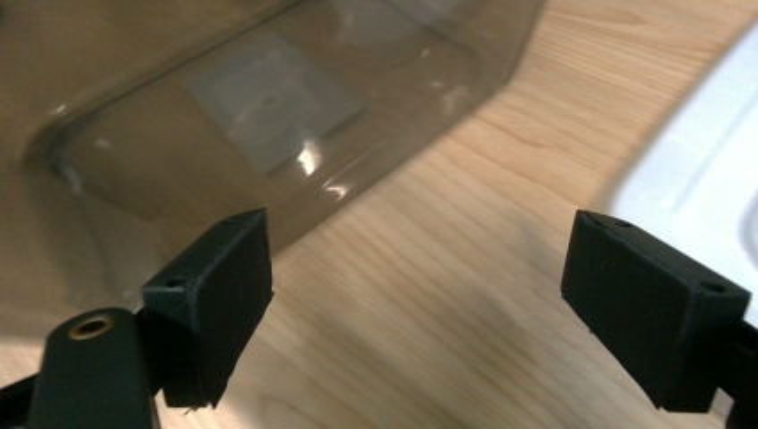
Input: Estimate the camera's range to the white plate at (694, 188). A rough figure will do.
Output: 13 cm
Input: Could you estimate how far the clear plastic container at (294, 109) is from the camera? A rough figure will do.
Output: 17 cm
